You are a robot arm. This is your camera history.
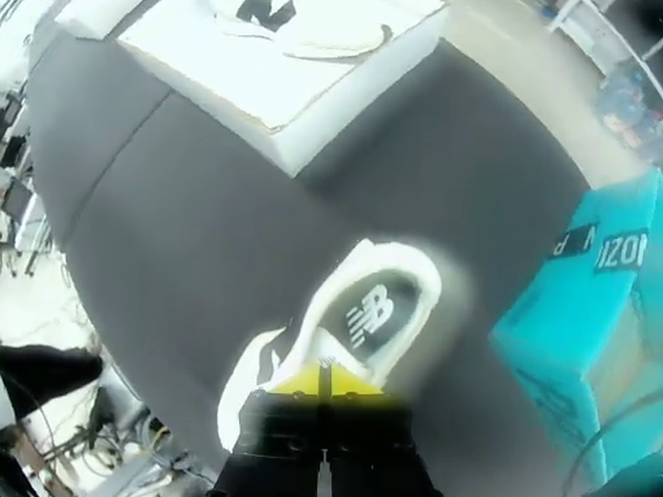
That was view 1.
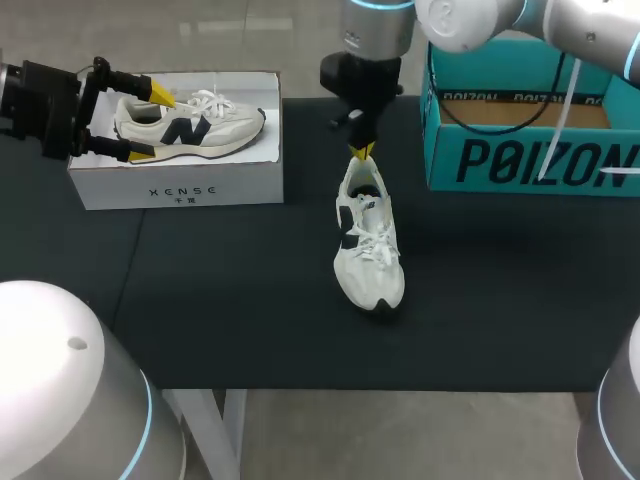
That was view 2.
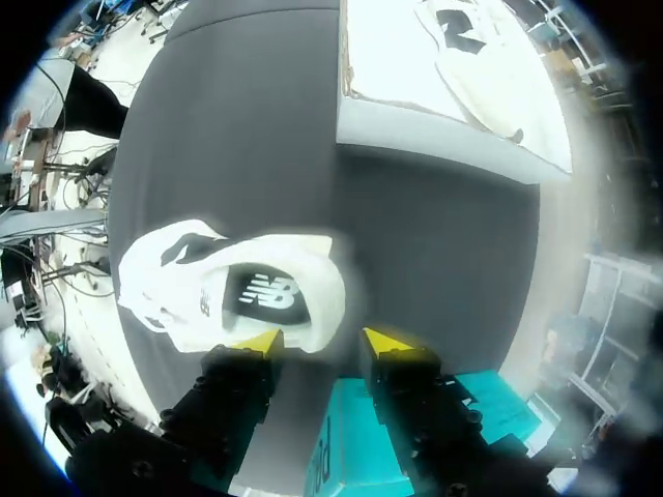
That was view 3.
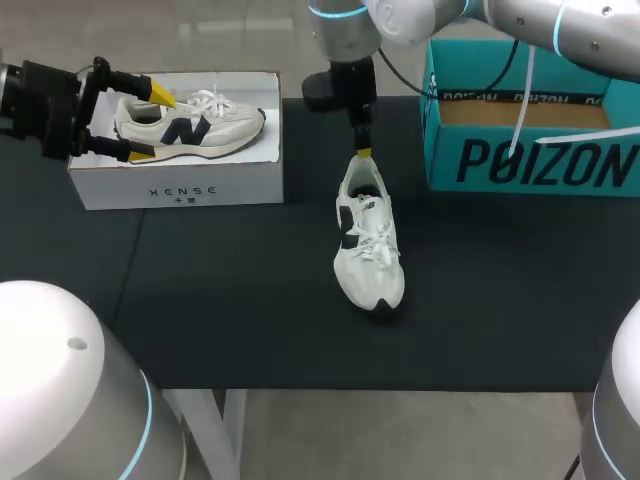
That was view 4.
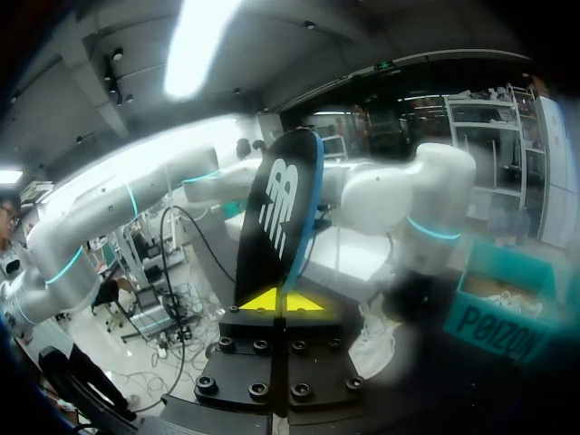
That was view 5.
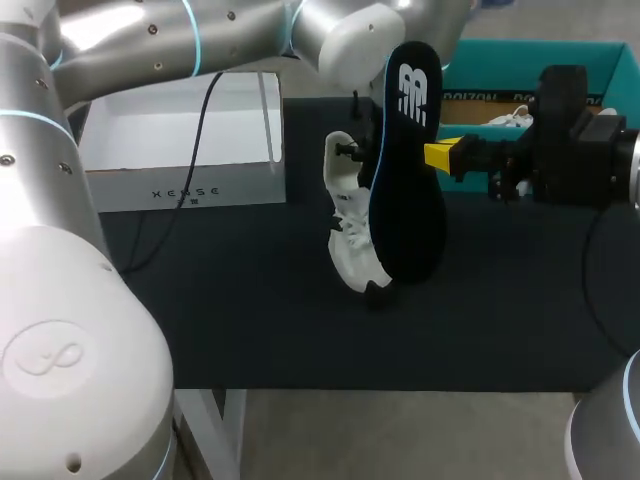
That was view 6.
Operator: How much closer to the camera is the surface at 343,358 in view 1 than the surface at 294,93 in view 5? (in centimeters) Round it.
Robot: 363 cm
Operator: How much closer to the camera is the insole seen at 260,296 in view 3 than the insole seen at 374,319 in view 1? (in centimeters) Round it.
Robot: 4 cm
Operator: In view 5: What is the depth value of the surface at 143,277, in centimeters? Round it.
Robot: 160 cm
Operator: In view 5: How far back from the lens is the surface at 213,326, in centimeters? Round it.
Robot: 152 cm
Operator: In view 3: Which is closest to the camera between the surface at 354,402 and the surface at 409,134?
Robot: the surface at 409,134
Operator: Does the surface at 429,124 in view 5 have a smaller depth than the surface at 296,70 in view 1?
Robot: no
